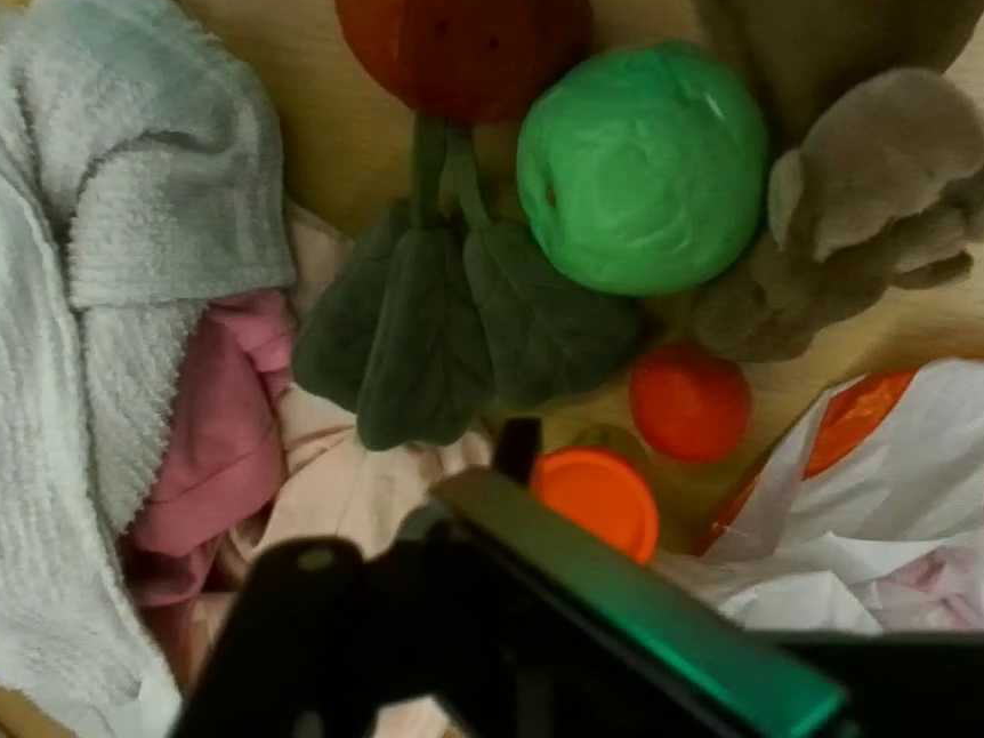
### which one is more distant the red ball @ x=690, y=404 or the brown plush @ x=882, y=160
Looks like the red ball.

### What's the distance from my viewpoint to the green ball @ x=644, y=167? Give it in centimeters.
About 23.9 centimeters from the camera.

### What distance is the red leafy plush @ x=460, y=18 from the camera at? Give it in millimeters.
Roughly 254 millimeters.

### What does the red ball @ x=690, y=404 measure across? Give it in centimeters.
Somewhere near 4.8 centimeters.

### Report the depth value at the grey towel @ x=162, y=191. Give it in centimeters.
Estimated at 27.3 centimeters.

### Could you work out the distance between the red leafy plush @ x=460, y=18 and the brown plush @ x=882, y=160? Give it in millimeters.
approx 132 millimeters

